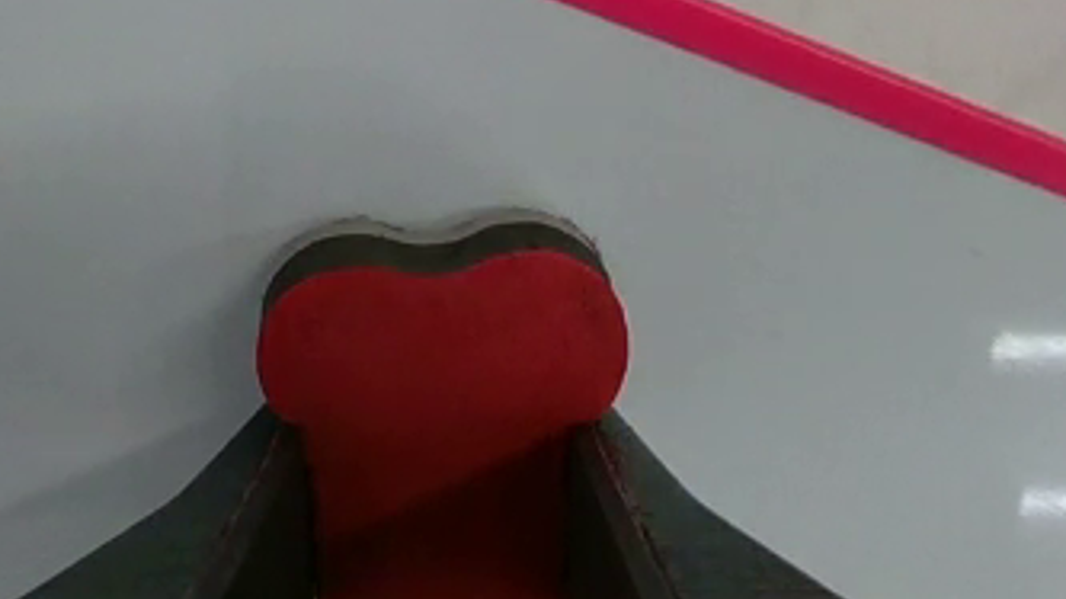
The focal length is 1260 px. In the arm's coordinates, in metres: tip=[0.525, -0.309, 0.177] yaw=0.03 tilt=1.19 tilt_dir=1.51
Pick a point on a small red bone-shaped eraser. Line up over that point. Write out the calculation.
Small red bone-shaped eraser: pixel (443, 341)
Where the gripper would land: (441, 424)
Gap right in the image ≈ -0.005 m
Gap up in the image ≈ 0.005 m
Image right, in the arm's axes = (cos(yaw), sin(yaw)) = (cos(0.03), sin(0.03)) = (1.000, 0.030)
Image up, in the arm's axes = (-sin(yaw), cos(yaw)) = (-0.030, 1.000)
Move = gap right · image right + gap up · image up = -0.005 · (1.000, 0.030) + 0.005 · (-0.030, 1.000) = (-0.005, 0.005) m
Goal = tip + move = (0.525, -0.309) + (-0.005, 0.005) = (0.520, -0.304) m
Distance to move = √((-0.005)² + 0.005²) = 0.007 m
Lined up before moving (within 0.02 m)? 0.007 < 0.02, so yes
